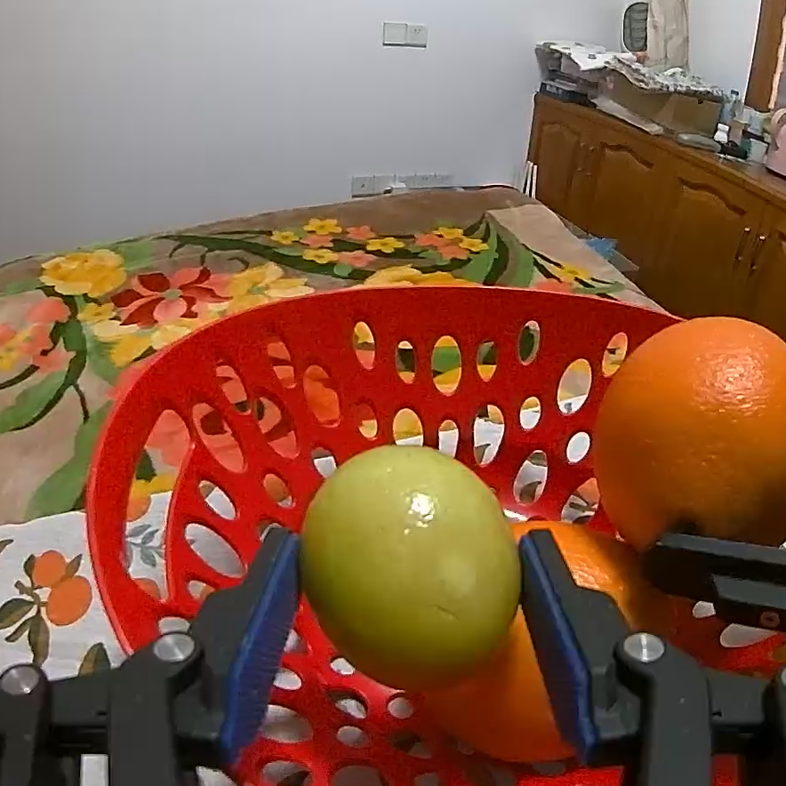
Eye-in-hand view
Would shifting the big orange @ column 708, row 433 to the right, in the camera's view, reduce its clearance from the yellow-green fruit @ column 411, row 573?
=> no
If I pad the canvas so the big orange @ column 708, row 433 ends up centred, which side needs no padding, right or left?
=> left
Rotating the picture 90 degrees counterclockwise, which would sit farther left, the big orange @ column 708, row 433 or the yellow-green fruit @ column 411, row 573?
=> the big orange
